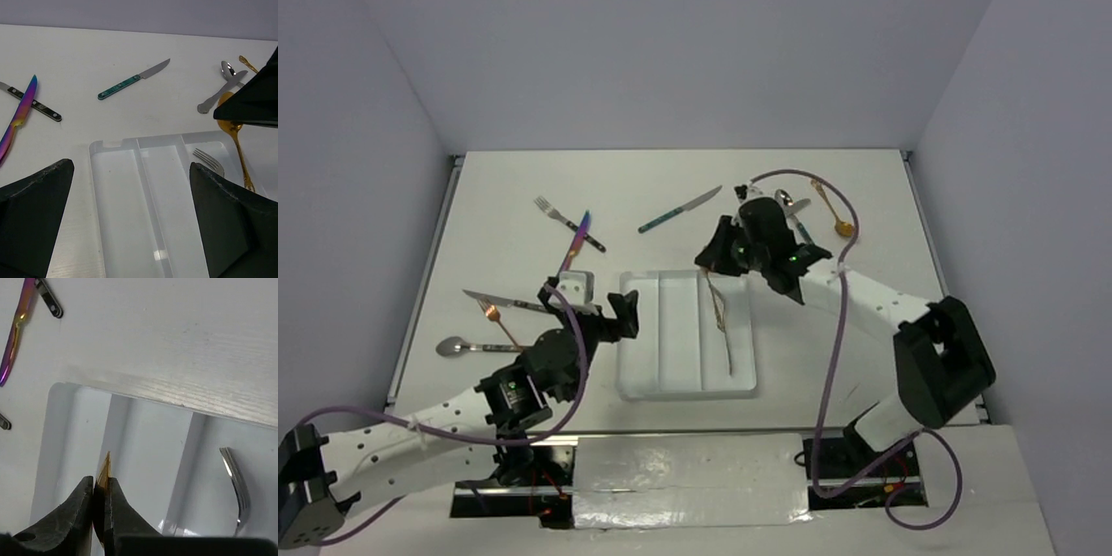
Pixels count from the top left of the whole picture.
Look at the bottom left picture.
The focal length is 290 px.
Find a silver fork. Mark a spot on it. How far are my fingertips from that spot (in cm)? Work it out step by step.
Where the fingertips would meet: pixel (100, 484), depth ≈ 14.9 cm
Silver fork: pixel (235, 482), depth ≈ 23.3 cm
Forward = object depth - fingertip depth = 23.3 - 14.9 = 8.4 cm
Right of the fingertips ≈ 10.6 cm
Down from the fingertips ≈ 1.0 cm
Total distance = √(forward² + right² + down²) = √(8.4² + 10.6² + 1.0²) = 13.6 cm
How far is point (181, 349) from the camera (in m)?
0.259
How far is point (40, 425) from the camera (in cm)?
37.5
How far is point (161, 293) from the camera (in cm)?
26.7
